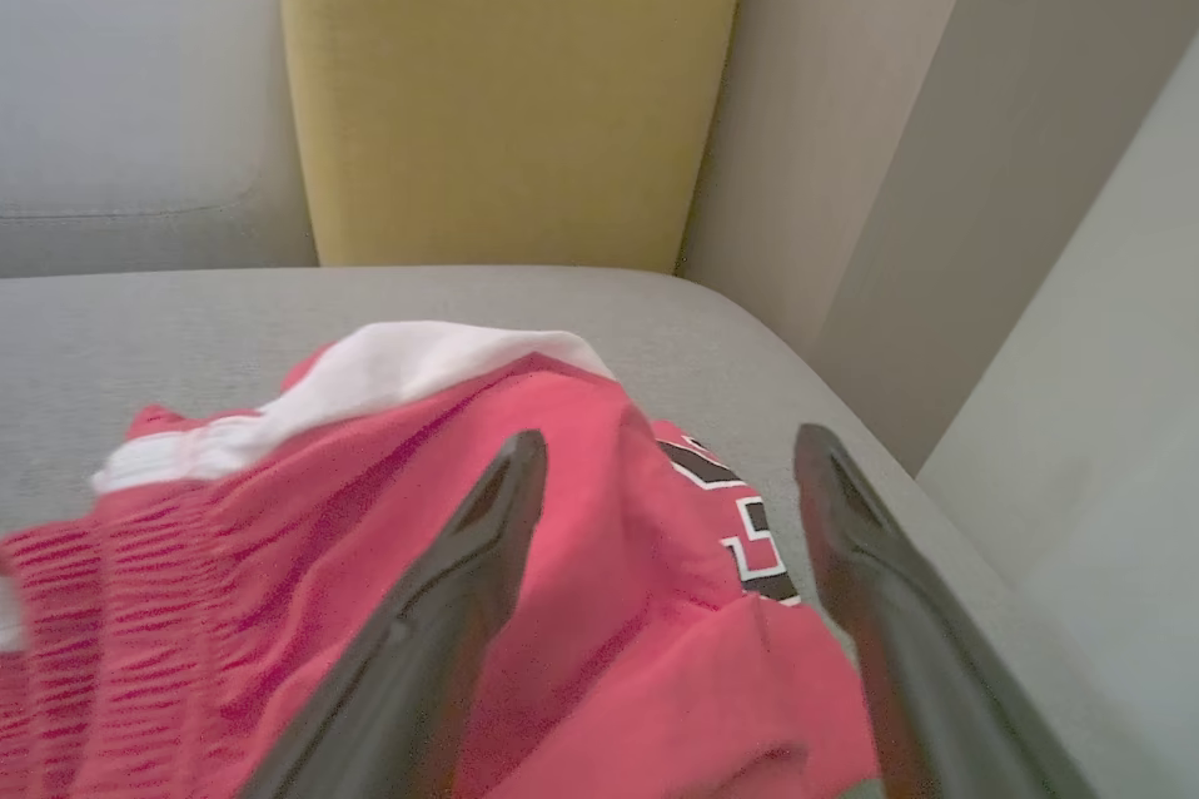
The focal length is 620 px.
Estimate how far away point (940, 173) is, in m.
0.398
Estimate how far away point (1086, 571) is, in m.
0.486
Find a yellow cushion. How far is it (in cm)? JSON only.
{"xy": [507, 24], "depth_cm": 39.0}
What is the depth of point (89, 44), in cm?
51.0
